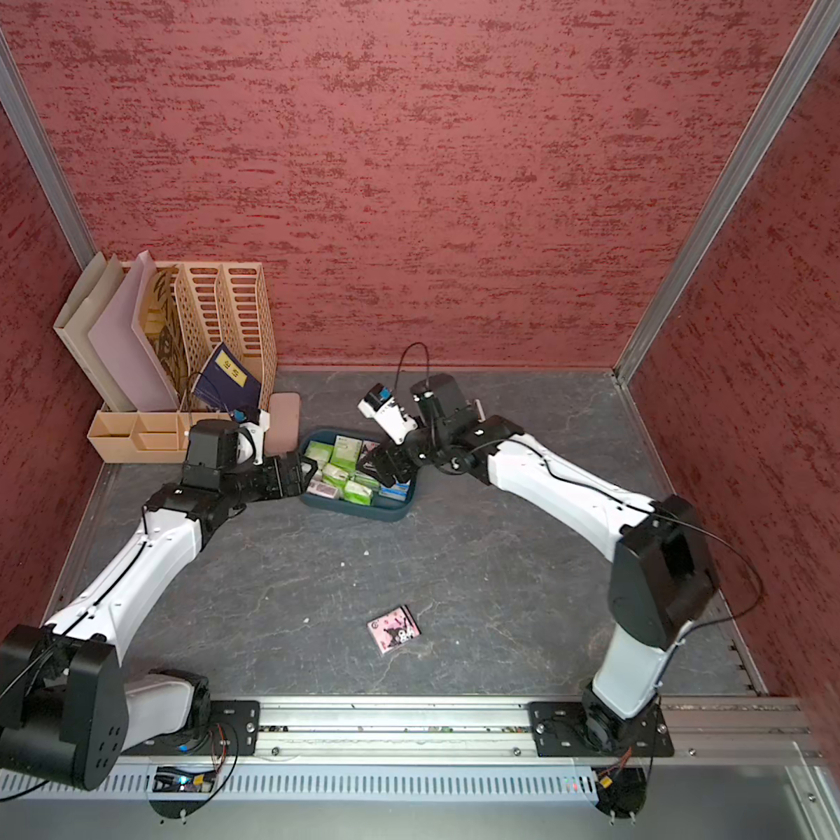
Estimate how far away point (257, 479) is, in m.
0.742
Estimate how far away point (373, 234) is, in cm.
99.6
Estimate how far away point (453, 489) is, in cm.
101.9
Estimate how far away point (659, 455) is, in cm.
114.2
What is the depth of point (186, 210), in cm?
96.0
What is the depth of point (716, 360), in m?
0.960
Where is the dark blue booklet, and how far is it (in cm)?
(227, 382), 107.9 cm
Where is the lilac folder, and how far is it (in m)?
(114, 338), 0.926 m
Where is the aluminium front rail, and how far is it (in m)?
(748, 733), 0.765 m
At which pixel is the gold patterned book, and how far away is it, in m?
(157, 323), 1.005 m
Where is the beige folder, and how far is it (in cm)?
(93, 288), 93.7 cm
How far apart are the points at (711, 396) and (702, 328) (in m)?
0.135
